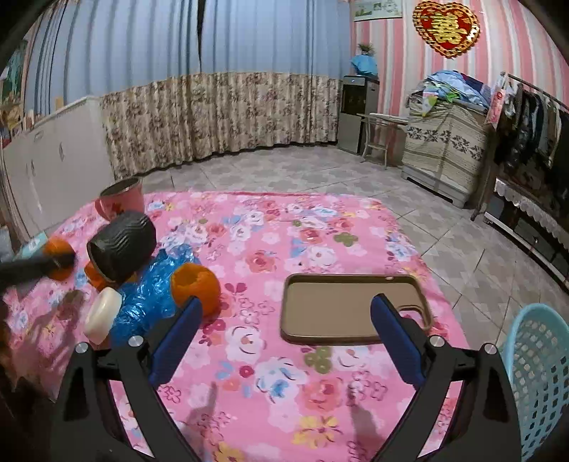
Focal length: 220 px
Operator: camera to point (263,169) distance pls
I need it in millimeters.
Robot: Somewhere near 1894 millimeters.
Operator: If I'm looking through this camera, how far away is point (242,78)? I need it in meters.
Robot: Point (242,78) sits about 1.859 meters away.
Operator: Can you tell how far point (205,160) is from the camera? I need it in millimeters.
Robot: It's 2180 millimeters away.
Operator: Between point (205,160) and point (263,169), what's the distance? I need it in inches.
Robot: Around 30.2 inches, point to point.
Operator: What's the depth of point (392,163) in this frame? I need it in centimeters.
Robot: Around 222.7 centimeters.
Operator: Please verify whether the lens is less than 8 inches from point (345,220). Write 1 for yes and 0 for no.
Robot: 0
